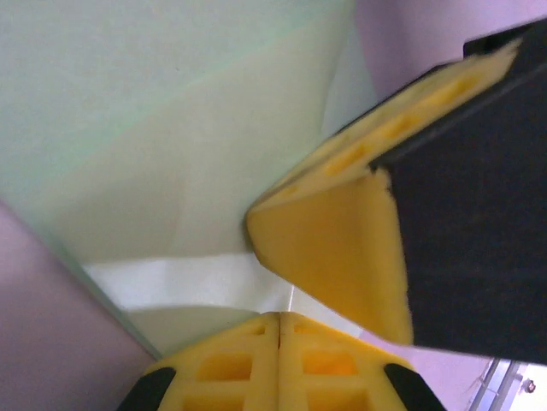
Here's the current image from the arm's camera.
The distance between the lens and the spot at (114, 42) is 0.062 m.
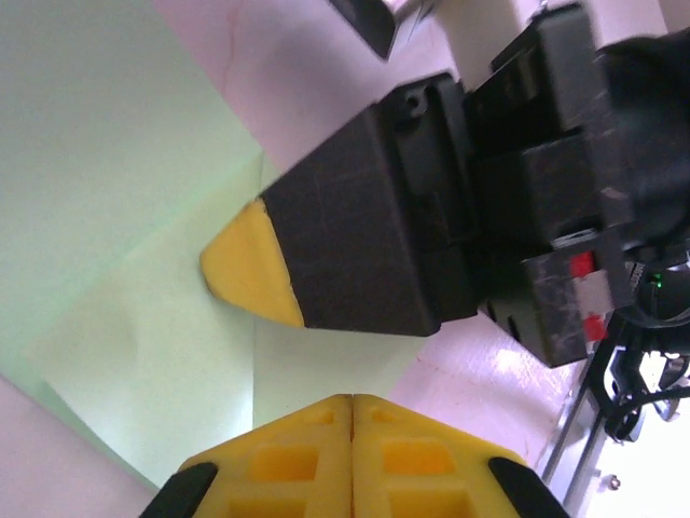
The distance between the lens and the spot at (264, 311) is 0.114 m.
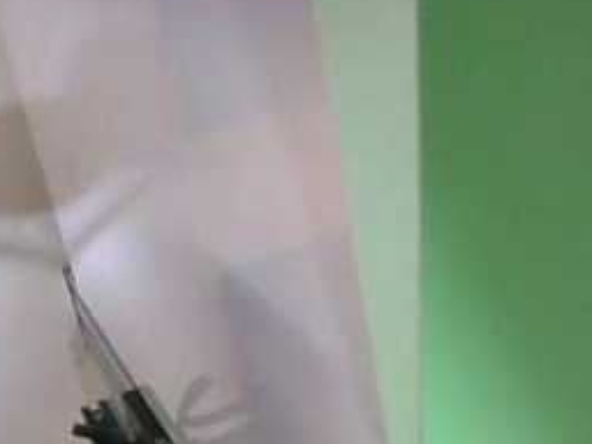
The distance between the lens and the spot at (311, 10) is 0.164 m.
